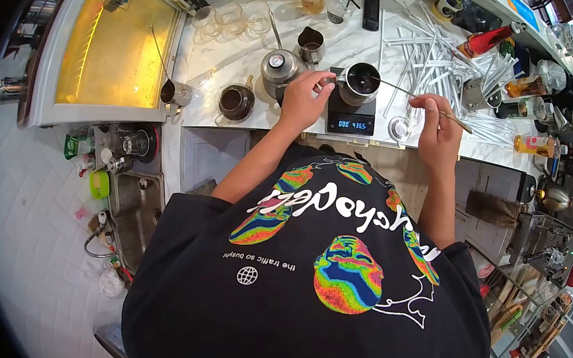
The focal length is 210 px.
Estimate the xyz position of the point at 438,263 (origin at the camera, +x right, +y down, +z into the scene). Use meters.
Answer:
(0.202, 0.116, 0.219)

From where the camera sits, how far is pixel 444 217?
286 millimetres

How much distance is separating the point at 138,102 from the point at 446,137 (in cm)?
73.2

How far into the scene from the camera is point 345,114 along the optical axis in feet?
1.774

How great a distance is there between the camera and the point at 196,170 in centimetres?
77.8

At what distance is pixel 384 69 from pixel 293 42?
0.278 meters

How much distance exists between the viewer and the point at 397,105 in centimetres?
53.6

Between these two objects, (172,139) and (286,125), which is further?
(172,139)

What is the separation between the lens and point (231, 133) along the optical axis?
1024 millimetres

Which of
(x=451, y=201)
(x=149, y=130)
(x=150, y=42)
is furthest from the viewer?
(x=149, y=130)

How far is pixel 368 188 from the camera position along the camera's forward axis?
0.327 metres

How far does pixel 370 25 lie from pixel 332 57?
167 mm

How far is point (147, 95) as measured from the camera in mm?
502

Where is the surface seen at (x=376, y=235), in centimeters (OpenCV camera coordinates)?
(10.7, 6.8, 23.6)

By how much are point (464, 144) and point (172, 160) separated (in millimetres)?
973

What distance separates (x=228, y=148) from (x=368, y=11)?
0.850 metres

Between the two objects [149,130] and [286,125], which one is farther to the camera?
[149,130]

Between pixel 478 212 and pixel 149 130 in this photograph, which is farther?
pixel 478 212

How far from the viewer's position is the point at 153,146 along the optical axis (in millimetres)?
642

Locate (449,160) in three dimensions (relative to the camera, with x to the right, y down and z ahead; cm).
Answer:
(23.9, -2.8, 24.8)

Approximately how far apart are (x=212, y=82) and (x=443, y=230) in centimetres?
70.8

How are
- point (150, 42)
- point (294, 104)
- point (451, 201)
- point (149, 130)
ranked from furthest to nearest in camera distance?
point (149, 130), point (150, 42), point (294, 104), point (451, 201)

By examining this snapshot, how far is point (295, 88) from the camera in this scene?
1.246 ft
